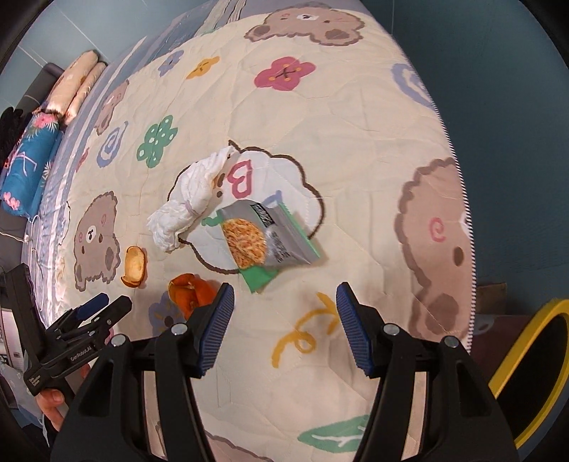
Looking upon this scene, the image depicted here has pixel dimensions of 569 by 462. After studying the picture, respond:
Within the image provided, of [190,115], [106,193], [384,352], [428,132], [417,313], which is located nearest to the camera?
[384,352]

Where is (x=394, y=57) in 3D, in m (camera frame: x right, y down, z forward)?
(0.165, -0.263, 0.223)

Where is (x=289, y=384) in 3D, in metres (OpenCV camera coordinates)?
(0.003, 0.149, 0.174)

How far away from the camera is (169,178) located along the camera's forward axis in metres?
0.269

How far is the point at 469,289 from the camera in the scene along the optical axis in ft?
0.494

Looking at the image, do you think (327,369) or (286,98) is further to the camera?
(286,98)

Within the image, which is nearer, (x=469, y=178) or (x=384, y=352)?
(x=384, y=352)

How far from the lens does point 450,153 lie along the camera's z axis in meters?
0.184

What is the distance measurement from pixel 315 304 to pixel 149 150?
34.0cm

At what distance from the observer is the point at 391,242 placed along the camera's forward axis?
7.00 inches

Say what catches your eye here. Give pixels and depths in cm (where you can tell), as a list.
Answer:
- snack packet [265, 236]: 17.5 cm
- flat peel [135, 264]: 25.5 cm
- tissue [190, 202]: 22.3 cm
- curled peel [192, 291]: 20.7 cm
- yellow-rimmed black bin [533, 369]

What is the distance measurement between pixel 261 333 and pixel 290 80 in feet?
1.010

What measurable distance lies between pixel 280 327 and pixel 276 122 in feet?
0.736

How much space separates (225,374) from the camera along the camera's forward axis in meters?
0.194

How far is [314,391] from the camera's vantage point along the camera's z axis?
0.165 meters

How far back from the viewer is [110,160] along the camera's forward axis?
1.105 ft

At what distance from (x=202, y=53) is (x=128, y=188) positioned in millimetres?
311

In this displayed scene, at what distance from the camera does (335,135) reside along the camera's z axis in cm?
21.3
